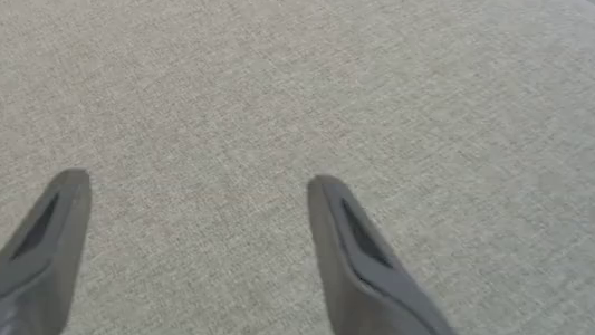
Which of the spot at pixel (31, 323) and the spot at pixel (87, 13) is the camera farther from? the spot at pixel (87, 13)
distance from camera to the spot at pixel (208, 192)? 7.6 inches
For this image, is the camera closer to the spot at pixel (19, 70) or not, when compared with the spot at pixel (184, 279)? True or false? false
I'd like the distance from the camera to the spot at pixel (422, 256). 7.0 inches
What distance separates the spot at pixel (478, 190) from the camera? 7.5 inches
Estimate, in the real 3D scene, the distance from the spot at pixel (184, 279) to the spot at pixel (87, 13). 6.5 inches
